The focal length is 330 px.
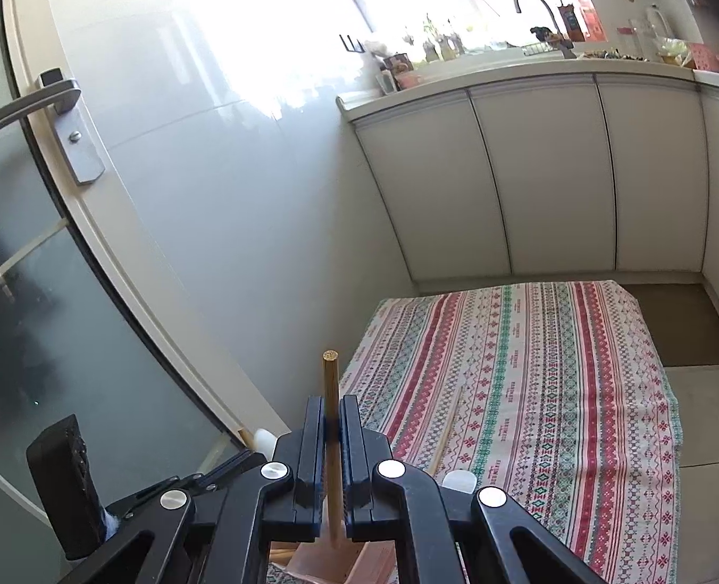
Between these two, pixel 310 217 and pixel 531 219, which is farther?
pixel 531 219

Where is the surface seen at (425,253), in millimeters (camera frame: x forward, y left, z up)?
(1195, -245, 143)

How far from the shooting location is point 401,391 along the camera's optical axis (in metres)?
0.541

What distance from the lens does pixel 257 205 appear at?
0.645m

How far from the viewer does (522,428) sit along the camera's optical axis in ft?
1.299

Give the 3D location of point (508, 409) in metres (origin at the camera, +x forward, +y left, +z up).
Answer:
(0.432, -0.227, -0.171)

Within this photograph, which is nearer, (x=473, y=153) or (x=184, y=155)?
(x=184, y=155)

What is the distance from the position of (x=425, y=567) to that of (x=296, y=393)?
70.4cm

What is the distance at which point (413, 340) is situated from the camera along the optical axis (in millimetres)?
641

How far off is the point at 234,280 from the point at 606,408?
0.667m

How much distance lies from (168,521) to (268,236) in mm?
660

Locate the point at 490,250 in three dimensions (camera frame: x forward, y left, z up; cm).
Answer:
(106.5, -45.3, 14.9)

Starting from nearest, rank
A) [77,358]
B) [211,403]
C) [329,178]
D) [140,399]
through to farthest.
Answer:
[77,358] → [140,399] → [211,403] → [329,178]

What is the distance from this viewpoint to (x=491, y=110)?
78.7 cm

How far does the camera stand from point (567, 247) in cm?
91.8

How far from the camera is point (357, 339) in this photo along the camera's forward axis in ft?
3.069

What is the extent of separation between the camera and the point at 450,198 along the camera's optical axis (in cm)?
102.0

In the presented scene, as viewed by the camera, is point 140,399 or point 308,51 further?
point 308,51

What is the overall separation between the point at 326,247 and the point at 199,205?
0.377 metres

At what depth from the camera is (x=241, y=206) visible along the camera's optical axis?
2.004ft

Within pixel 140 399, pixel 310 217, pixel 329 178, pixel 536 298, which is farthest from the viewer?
pixel 329 178

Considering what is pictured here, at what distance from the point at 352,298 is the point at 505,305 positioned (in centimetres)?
44.3

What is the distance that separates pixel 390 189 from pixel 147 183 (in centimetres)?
81.6
